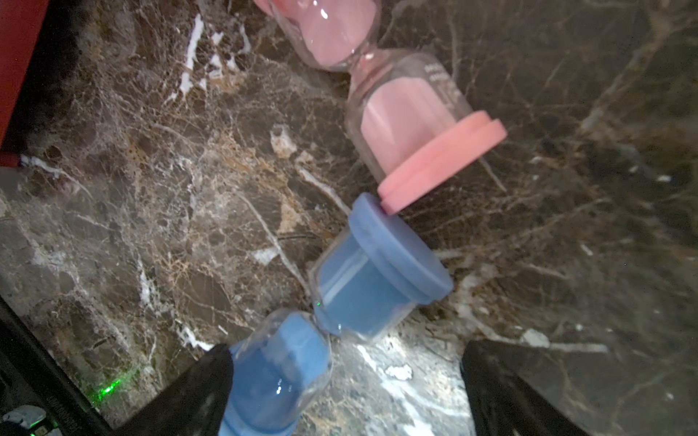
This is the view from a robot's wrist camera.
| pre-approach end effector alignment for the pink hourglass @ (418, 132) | right 2cm; up 8cm |
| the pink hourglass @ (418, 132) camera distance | 8cm |
